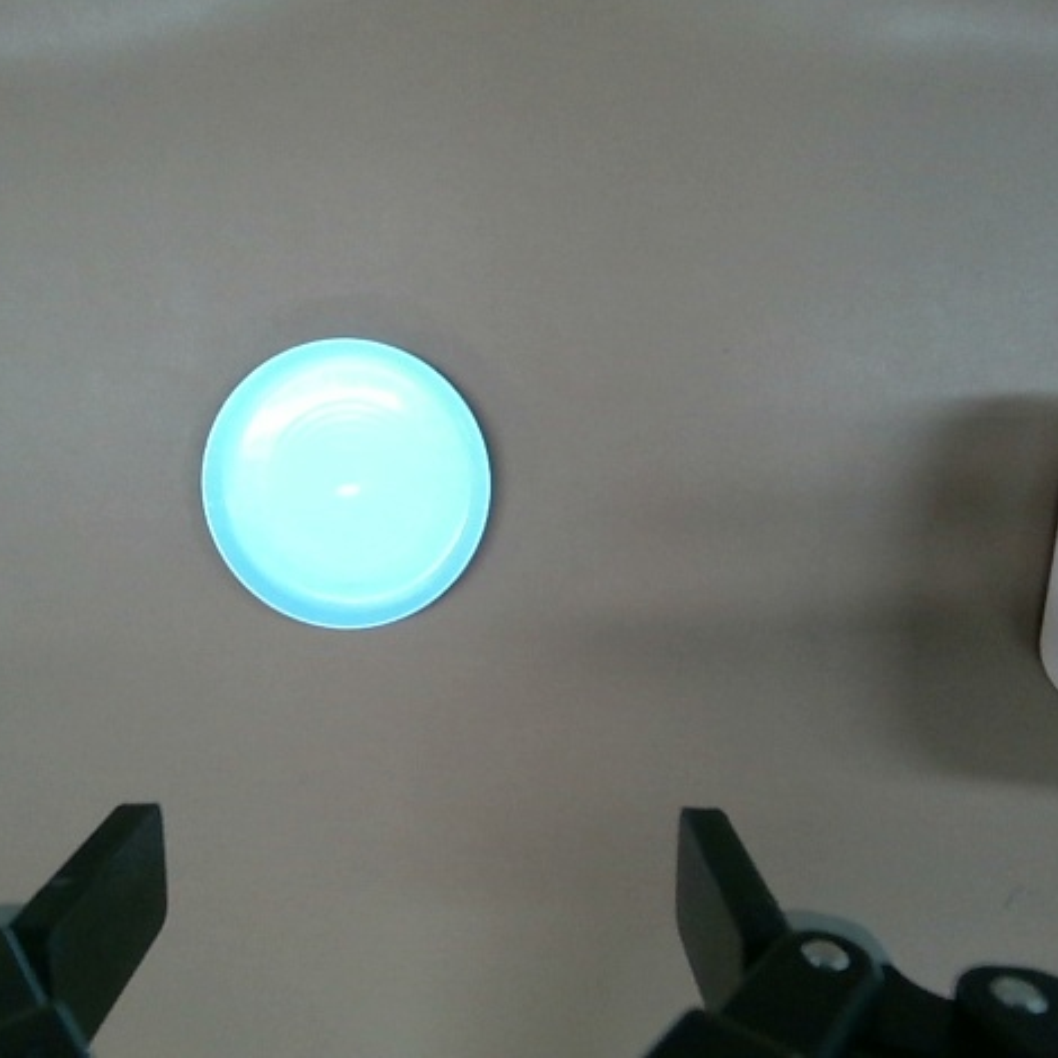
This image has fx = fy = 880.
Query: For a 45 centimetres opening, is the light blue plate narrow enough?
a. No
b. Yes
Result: b. Yes
